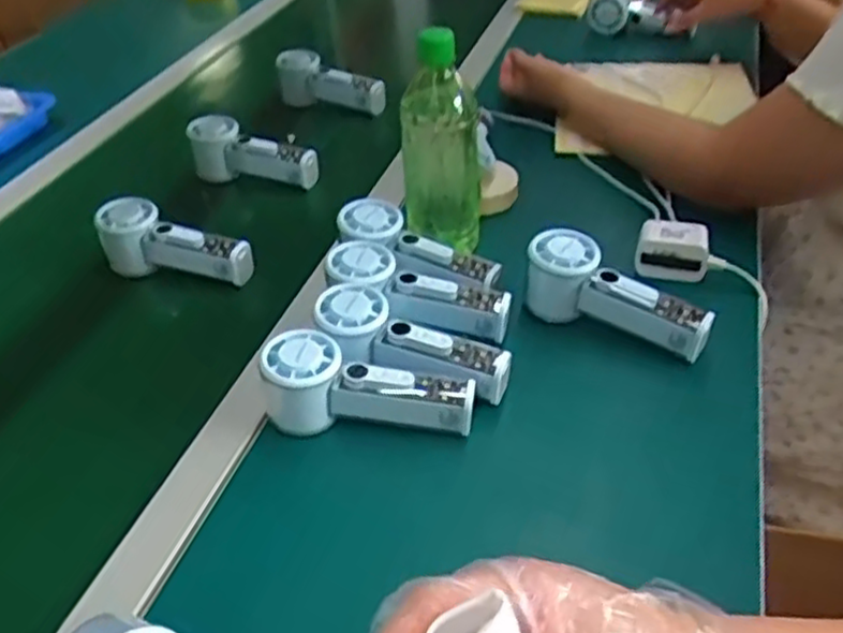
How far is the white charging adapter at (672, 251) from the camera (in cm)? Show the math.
Edge pixels: (635, 251), (709, 251)
Real size ≈ 6.7 cm
Size in the image = 709 - 635 = 74 px
Focal length ≈ 780 px
Depth = focal length × real size / size in the image = 780 × 6.7 / 74 = 70.6 cm
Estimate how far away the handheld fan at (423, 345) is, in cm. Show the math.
Edge pixels: (314, 311), (509, 368)
Real size ≈ 15.7 cm
Size in the image = √((509 - 314)² + (368 - 311)²) = 203 px
Depth = focal length × real size / size in the image = 780 × 15.7 / 203 = 60.3 cm
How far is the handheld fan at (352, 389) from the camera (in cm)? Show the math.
Edge pixels: (262, 382), (474, 382)
Real size ≈ 15.4 cm
Size in the image = 474 - 262 = 212 px
Depth = focal length × real size / size in the image = 780 × 15.4 / 212 = 56.7 cm
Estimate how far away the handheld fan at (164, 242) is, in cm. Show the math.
Edge pixels: (97, 234), (250, 246)
Real size ≈ 14.7 cm
Size in the image = √((250 - 97)² + (246 - 234)²) = 153 px
Depth = focal length × real size / size in the image = 780 × 14.7 / 153 = 74.9 cm
